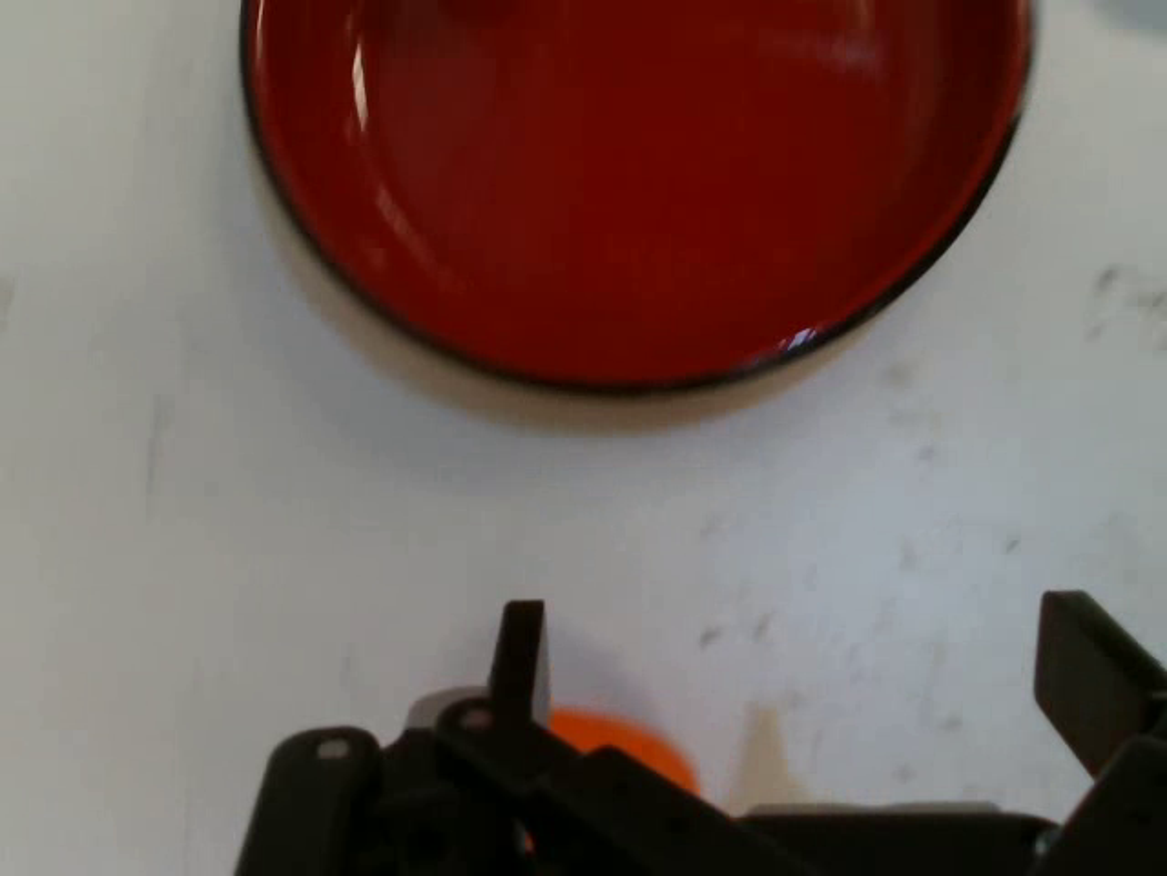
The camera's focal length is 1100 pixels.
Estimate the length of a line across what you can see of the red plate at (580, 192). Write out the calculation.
Actual size: about 20.3 cm
Edges: (283, 195), (981, 195)
Apparent size = 981 - 283 = 698 px
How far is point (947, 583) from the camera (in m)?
0.334
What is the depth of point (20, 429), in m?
0.363
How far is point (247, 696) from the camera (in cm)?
34.0
